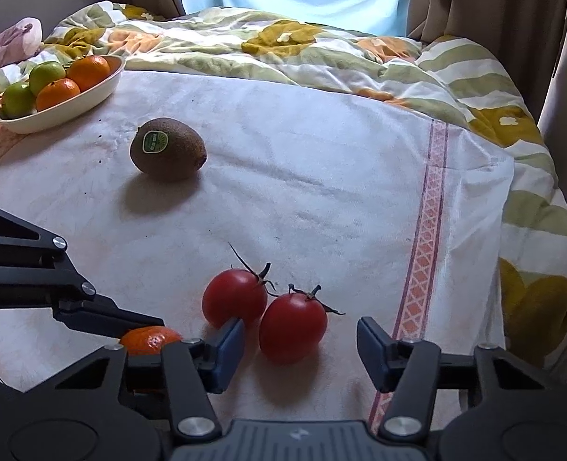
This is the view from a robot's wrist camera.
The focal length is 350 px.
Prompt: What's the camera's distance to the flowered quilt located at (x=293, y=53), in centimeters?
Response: roughly 89.8cm

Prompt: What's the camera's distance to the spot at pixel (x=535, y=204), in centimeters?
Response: roughly 47.2cm

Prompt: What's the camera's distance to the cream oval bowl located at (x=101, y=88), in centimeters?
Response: roughly 35.9cm

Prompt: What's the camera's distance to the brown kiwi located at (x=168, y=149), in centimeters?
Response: roughly 24.9cm

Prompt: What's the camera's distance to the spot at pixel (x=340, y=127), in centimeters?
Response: roughly 33.3cm

